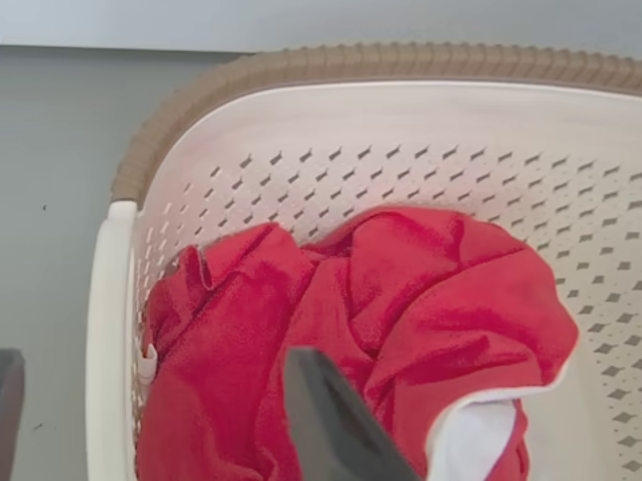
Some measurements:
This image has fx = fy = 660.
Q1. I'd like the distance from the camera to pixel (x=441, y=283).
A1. Pixel (x=441, y=283) has a depth from the camera of 28.8 cm.

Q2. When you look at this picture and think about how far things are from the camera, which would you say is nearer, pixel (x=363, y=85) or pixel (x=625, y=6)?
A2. Of pixel (x=625, y=6) and pixel (x=363, y=85), the one nearer the lens is pixel (x=363, y=85).

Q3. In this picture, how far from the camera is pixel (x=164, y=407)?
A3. Seen from the camera, pixel (x=164, y=407) lies at a depth of 27.4 cm.

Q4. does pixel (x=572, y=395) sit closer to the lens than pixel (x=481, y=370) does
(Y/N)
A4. N

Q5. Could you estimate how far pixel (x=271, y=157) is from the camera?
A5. From the lens, pixel (x=271, y=157) is about 27.8 cm away.

